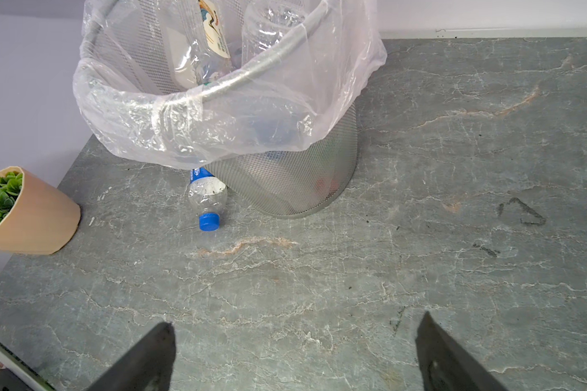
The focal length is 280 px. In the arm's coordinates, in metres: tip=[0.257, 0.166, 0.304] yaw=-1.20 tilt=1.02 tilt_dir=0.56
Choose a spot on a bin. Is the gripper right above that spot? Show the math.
Bin: at (294, 183)
Spot straight below the gripper: (363, 348)
Error right in the image ≈ -0.054 m
Error up in the image ≈ 0.163 m
Image right, in the arm's axes = (cos(yaw), sin(yaw)) = (cos(-1.20), sin(-1.20)) = (0.362, -0.932)
Image up, in the arm's axes = (-sin(yaw), cos(yaw)) = (0.932, 0.362)
Move = error right × image right + error up × image up = -0.054 × (0.362, -0.932) + 0.163 × (0.932, 0.362) = (0.132, 0.109) m
New position = tip + move = (0.257, 0.166) + (0.132, 0.109) = (0.389, 0.275) m
Distance to move = √(0.132² + 0.109²) = 0.171 m
Lined up (within 0.02 m)? 0.171 ≥ 0.02, so no
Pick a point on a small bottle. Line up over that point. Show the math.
Small bottle: at (206, 195)
Spot straight below the gripper: (363, 348)
Error right in the image ≈ -0.218 m
Error up in the image ≈ 0.198 m
Image right, in the arm's axes = (cos(yaw), sin(yaw)) = (cos(-1.20), sin(-1.20)) = (0.362, -0.932)
Image up, in the arm's axes = (-sin(yaw), cos(yaw)) = (0.932, 0.362)
Move = error right × image right + error up × image up = -0.218 × (0.362, -0.932) + 0.198 × (0.932, 0.362) = (0.106, 0.275) m
New position = tip + move = (0.257, 0.166) + (0.106, 0.275) = (0.363, 0.441) m
Distance to move = √(0.106² + 0.275²) = 0.295 m
Lined up before moving (within 0.02 m)? 0.295 ≥ 0.02, so no
